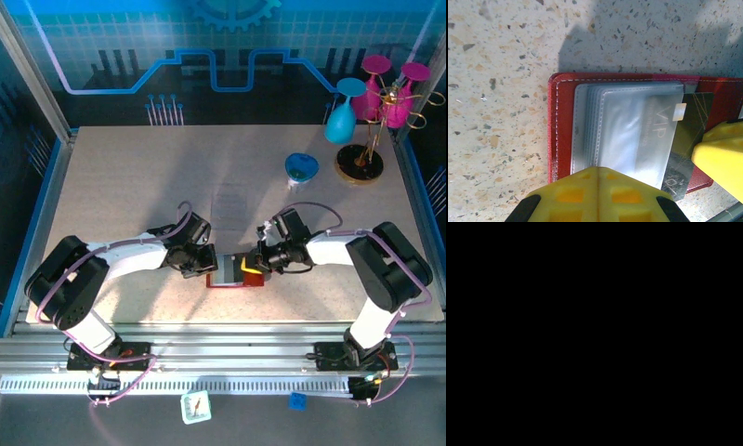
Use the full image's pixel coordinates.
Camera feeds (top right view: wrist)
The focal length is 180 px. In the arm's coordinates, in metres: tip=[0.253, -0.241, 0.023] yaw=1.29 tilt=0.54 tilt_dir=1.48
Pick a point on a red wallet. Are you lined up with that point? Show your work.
Red wallet: at (563, 120)
Going straight down, the gripper lands at: (586, 162)
Offset right in the image ≈ -0.015 m
Offset up in the image ≈ 0.032 m
Image right, in the arm's axes = (cos(yaw), sin(yaw)) = (cos(1.29), sin(1.29)) = (0.277, 0.961)
Image up, in the arm's axes = (-sin(yaw), cos(yaw)) = (-0.961, 0.277)
Move = offset right × image right + offset up × image up = -0.015 × (0.277, 0.961) + 0.032 × (-0.961, 0.277) = (-0.035, -0.006) m
Target = tip + move = (0.253, -0.241) + (-0.035, -0.006) = (0.218, -0.247) m
Length of the move = √((-0.035)² + (-0.006)²) = 0.036 m
Lined up (within 0.02 m)? 0.036 ≥ 0.02, so no
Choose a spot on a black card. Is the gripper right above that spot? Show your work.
Black card: at (694, 124)
Going straight down, the gripper lands at: (586, 162)
Offset right in the image ≈ 0.070 m
Offset up in the image ≈ 0.014 m
Image right, in the arm's axes = (cos(yaw), sin(yaw)) = (cos(1.29), sin(1.29)) = (0.277, 0.961)
Image up, in the arm's axes = (-sin(yaw), cos(yaw)) = (-0.961, 0.277)
Move = offset right × image right + offset up × image up = 0.070 × (0.277, 0.961) + 0.014 × (-0.961, 0.277) = (0.006, 0.071) m
Target = tip + move = (0.253, -0.241) + (0.006, 0.071) = (0.259, -0.170) m
Length of the move = √(0.006² + 0.071²) = 0.071 m
Lined up (within 0.02 m)? 0.071 ≥ 0.02, so no
